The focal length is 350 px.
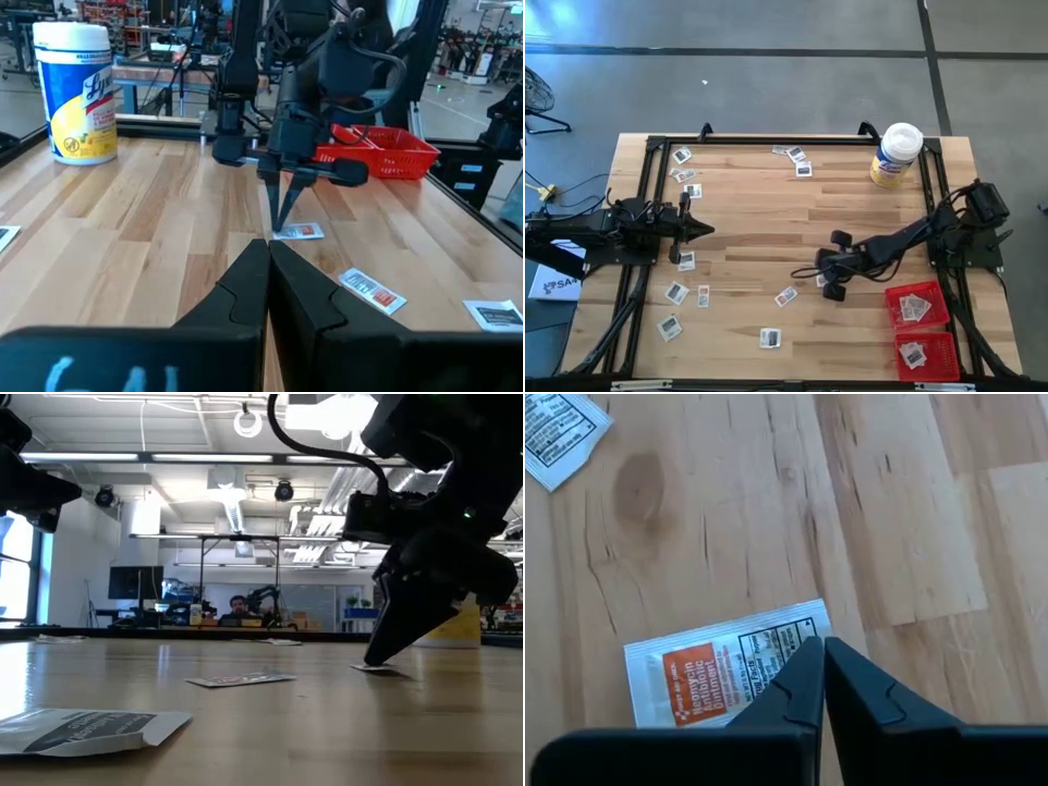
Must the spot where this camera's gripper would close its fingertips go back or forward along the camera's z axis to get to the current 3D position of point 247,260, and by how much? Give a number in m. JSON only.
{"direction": "back", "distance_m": 0.022}

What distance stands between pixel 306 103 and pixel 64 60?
361 millimetres

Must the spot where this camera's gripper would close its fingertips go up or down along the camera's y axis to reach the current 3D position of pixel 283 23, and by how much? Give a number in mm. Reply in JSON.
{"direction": "up", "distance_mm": 230}

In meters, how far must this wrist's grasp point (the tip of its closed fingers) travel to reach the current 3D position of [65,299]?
0.278

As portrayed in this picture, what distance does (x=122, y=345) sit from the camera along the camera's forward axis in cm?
3.3

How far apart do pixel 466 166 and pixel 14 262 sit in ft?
2.837

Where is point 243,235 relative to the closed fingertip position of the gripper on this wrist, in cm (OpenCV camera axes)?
(-2.6, 2.8, 32.0)

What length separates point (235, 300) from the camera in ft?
0.218

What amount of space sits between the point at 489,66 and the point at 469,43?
381mm

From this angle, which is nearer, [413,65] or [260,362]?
[260,362]

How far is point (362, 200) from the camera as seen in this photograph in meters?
0.550

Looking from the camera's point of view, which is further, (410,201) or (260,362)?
(410,201)

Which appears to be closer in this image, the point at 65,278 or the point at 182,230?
the point at 65,278

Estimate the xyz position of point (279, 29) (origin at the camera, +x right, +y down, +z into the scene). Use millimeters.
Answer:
(21, -203, 431)

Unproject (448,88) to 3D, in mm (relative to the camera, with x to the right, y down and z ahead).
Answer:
(2413, -1390, 4708)

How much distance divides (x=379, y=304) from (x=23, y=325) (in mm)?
318

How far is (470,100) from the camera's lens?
4.184 metres

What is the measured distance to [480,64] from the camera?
441.4 cm

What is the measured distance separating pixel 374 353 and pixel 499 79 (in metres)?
5.404

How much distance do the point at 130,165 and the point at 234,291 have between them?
0.573 metres

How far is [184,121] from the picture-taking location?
77.9 cm

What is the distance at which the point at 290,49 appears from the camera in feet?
1.376

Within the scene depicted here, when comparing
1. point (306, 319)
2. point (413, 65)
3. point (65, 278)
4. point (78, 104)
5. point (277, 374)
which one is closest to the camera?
point (306, 319)

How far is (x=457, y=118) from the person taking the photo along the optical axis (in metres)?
3.393

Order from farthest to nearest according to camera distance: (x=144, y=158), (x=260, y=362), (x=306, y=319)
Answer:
(x=144, y=158), (x=306, y=319), (x=260, y=362)

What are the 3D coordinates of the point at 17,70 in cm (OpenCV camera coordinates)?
(-325.9, -167.1, 450.3)

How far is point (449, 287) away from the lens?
379mm
